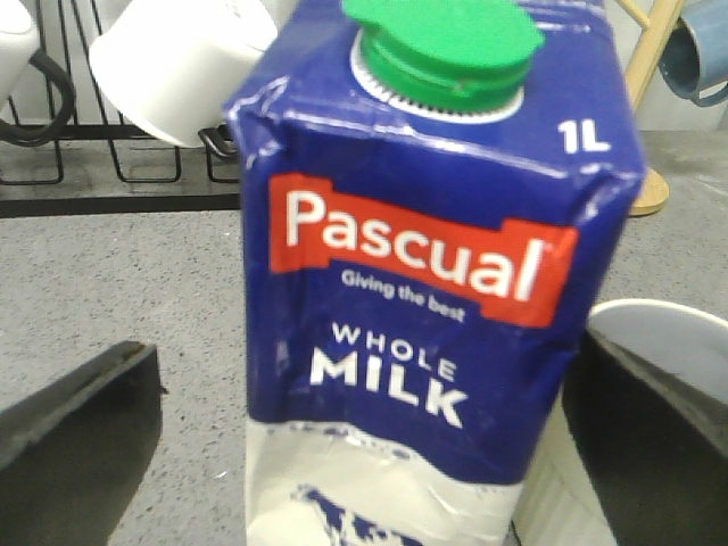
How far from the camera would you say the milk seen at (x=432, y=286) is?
About 8.1 cm.

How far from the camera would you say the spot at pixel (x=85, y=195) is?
About 40.9 cm.

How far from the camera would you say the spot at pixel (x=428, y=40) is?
About 7.3 cm.

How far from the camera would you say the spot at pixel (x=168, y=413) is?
About 26.9 cm.

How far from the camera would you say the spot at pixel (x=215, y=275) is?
About 35.7 cm.

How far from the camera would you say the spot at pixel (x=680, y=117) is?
About 69.7 cm.

